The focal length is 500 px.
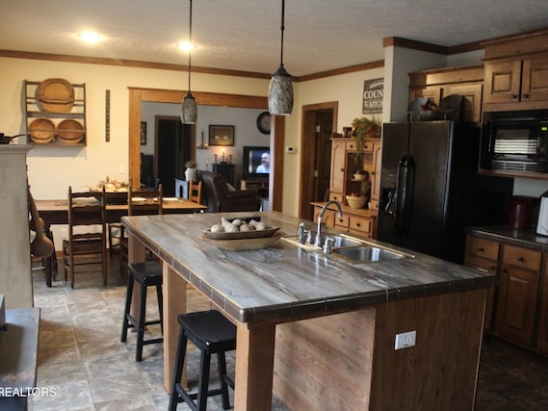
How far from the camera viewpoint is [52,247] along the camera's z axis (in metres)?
3.90

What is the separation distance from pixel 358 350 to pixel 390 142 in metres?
2.78

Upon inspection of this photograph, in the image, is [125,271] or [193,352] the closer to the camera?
[193,352]

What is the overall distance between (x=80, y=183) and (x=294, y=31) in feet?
11.5

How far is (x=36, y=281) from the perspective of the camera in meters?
5.13

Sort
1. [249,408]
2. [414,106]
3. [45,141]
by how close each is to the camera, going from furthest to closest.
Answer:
[45,141]
[414,106]
[249,408]

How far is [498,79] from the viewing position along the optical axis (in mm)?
3984

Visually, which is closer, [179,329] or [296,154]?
[179,329]

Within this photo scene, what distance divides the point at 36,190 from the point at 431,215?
15.5ft

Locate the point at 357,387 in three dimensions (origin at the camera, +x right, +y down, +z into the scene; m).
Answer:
(0.37, 0.81, 2.20)

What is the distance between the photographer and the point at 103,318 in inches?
163

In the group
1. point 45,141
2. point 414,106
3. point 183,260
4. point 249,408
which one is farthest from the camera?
point 45,141

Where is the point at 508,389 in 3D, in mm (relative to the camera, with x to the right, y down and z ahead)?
(1486, 1163, 3140)

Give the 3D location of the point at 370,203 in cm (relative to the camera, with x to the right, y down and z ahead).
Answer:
(107, -2, 552)

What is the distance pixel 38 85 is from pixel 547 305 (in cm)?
583

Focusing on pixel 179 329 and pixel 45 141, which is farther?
pixel 45 141

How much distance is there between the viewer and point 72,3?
3892 millimetres

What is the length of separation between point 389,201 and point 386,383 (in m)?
2.67

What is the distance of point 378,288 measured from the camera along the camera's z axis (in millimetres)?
2050

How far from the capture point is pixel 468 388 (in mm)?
2384

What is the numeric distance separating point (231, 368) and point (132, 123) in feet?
13.9

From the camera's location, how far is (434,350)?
7.38 feet

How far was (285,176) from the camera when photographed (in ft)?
25.1
